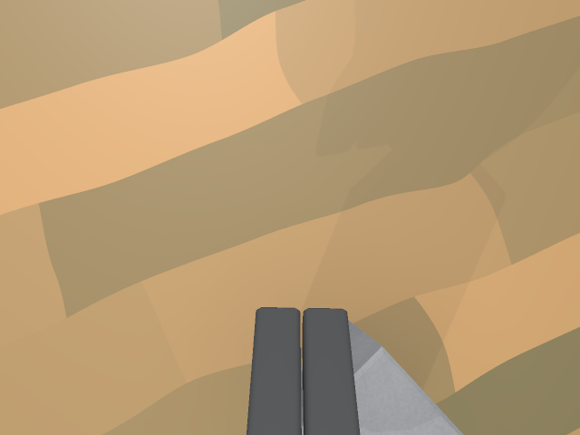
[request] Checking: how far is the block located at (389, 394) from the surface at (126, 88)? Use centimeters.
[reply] 10.6 centimeters.
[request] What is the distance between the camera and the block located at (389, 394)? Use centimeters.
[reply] 10.0 centimeters.
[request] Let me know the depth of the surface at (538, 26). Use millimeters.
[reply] 143 millimeters.
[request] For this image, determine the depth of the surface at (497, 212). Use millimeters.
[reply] 139 millimeters.
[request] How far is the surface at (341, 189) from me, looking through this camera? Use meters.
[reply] 0.133 meters.
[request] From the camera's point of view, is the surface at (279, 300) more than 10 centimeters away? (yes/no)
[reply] Yes.
